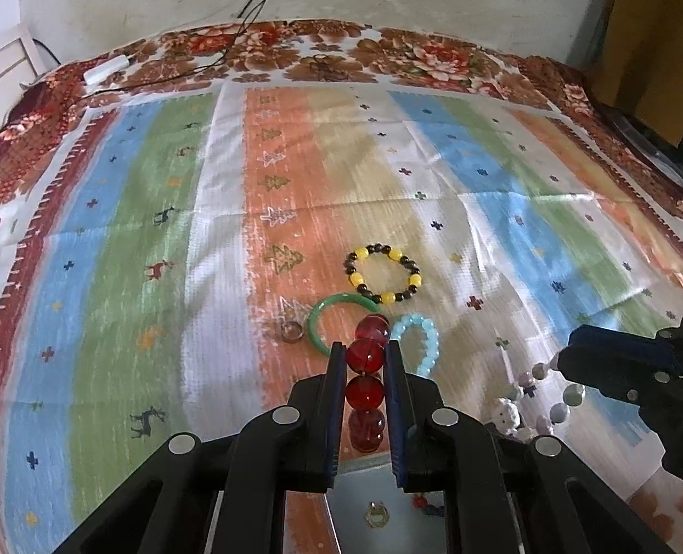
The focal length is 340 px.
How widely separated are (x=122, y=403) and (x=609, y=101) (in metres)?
1.451

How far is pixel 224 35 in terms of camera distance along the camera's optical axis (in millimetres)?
756

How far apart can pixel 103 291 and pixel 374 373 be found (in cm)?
32.3

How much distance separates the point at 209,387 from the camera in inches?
10.02

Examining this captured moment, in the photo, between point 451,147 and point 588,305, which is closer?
point 588,305

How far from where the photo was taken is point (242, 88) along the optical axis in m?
0.623

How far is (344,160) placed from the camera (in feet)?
1.575

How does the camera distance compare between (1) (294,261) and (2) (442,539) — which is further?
(1) (294,261)

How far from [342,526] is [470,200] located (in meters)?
0.429

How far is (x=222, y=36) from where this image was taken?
75.5cm

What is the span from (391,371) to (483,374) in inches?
8.84

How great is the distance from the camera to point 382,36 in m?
0.815

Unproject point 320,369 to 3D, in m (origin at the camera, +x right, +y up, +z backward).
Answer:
(-0.019, -0.079, -0.282)

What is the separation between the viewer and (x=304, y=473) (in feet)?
0.215

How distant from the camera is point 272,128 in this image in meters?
0.525

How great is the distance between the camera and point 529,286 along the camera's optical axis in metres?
0.364

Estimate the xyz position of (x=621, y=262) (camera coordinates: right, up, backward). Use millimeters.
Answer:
(457, 21, -411)

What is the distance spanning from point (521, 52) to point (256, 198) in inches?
47.37

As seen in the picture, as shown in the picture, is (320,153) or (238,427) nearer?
(238,427)

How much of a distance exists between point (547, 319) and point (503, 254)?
102mm

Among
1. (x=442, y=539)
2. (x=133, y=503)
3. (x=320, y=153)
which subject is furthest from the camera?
(x=320, y=153)

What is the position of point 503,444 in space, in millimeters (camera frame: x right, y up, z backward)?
(39, -42, -69)

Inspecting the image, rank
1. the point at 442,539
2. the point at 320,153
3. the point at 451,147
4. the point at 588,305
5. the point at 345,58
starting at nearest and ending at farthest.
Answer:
the point at 442,539, the point at 588,305, the point at 320,153, the point at 451,147, the point at 345,58
